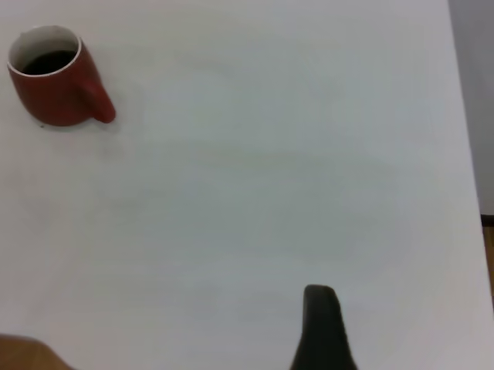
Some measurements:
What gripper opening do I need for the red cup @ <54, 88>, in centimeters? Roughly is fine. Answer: 9
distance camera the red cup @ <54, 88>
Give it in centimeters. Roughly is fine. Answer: 52
